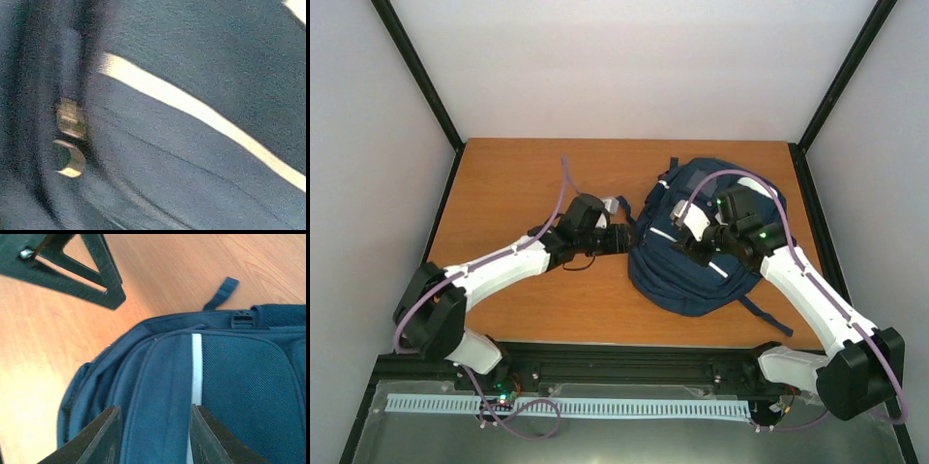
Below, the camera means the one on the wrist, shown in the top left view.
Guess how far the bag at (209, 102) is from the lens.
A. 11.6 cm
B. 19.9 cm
B.
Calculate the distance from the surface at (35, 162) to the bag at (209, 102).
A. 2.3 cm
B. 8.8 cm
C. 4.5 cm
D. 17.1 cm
B.
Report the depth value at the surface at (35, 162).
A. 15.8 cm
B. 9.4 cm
A.
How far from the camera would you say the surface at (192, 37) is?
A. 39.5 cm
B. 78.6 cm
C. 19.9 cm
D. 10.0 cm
C.
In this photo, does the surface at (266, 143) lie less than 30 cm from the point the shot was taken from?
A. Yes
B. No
A.
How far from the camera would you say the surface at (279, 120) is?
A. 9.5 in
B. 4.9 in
A.
